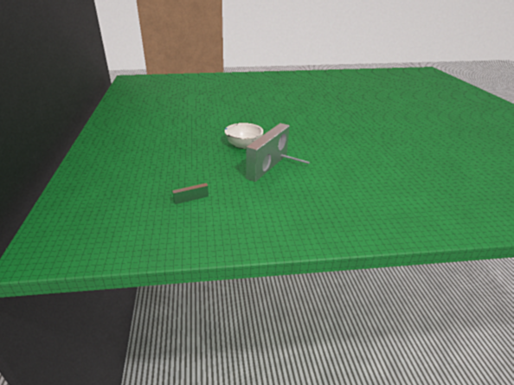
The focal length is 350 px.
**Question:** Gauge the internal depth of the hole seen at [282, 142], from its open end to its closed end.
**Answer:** 9 mm.

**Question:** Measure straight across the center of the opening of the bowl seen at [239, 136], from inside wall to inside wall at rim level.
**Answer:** 83 mm.

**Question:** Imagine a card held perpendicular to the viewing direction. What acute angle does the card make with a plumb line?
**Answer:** 33 deg.

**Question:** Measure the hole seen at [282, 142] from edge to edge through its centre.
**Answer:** 36 mm.

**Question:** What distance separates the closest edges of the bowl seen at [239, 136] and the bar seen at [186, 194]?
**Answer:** 189 mm.

